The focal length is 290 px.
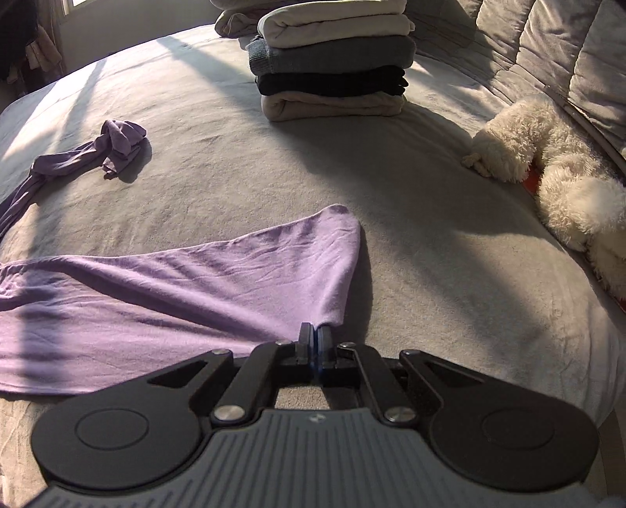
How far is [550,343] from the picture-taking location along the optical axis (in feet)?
0.536

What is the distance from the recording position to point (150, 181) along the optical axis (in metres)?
0.268

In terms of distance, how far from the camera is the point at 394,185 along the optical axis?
0.857 ft

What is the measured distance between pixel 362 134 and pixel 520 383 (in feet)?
0.984

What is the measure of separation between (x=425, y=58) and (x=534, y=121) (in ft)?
1.235

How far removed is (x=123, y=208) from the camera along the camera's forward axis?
24.6 centimetres

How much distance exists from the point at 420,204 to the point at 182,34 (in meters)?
1.372

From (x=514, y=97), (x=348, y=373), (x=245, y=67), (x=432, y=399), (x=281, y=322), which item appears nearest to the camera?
(x=432, y=399)

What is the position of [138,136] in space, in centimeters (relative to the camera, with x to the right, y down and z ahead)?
(-23.0, -16.0, 30.3)

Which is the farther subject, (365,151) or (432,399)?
(365,151)

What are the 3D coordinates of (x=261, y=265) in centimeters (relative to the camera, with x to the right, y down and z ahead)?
(-3.9, 0.4, 20.6)

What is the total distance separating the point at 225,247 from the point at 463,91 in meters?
0.479

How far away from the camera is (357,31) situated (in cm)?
25.6

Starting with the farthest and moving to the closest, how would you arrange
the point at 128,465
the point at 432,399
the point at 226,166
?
1. the point at 226,166
2. the point at 432,399
3. the point at 128,465

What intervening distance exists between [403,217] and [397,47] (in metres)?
0.221

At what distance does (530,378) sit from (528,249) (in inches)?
4.83

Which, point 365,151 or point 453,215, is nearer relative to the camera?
point 453,215

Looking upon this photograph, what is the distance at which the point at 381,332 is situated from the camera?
17.7cm

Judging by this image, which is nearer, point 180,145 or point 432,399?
point 432,399

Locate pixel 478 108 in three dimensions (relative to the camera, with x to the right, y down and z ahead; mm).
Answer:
(271, -252, 379)

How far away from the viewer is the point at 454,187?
0.263 m

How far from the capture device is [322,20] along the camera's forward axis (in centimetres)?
24.9

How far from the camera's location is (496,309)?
18.4 cm
